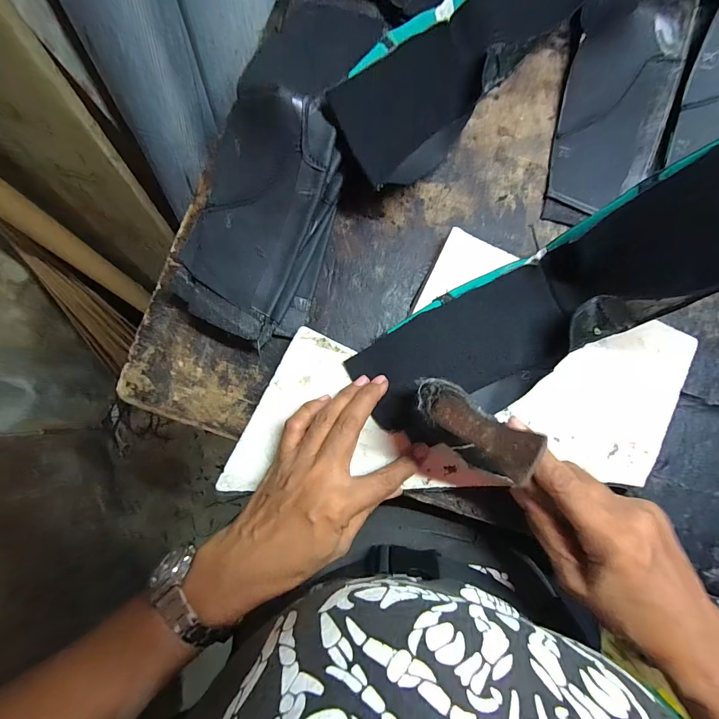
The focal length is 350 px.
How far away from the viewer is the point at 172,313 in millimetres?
317

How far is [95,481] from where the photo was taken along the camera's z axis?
3.078 feet

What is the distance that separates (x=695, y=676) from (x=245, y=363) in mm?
350

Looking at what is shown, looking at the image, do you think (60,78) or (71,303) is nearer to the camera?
(60,78)

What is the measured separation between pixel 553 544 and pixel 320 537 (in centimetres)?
14.9

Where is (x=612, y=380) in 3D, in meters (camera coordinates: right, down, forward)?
(0.206, 0.017, 0.290)

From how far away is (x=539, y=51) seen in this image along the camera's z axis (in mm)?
355

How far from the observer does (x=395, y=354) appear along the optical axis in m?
0.282

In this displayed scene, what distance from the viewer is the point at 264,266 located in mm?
287

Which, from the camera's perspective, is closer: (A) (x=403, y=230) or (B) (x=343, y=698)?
(B) (x=343, y=698)

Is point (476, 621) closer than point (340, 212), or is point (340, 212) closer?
point (476, 621)

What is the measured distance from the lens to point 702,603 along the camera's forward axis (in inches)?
8.11

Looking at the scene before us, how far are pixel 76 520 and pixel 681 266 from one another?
45.52 inches

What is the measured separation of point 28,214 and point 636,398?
0.809m

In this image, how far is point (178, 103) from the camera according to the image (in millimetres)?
402

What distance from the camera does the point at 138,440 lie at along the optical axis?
3.623 feet

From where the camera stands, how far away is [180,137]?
435 mm

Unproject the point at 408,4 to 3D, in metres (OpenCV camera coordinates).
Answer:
(0.045, -0.328, 0.328)

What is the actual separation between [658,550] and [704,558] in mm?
141

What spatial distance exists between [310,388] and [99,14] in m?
0.397

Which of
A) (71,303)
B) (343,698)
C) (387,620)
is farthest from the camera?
(71,303)

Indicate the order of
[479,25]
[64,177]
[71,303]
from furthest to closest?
[71,303], [64,177], [479,25]

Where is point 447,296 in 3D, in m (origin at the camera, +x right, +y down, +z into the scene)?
(0.070, -0.050, 0.283)
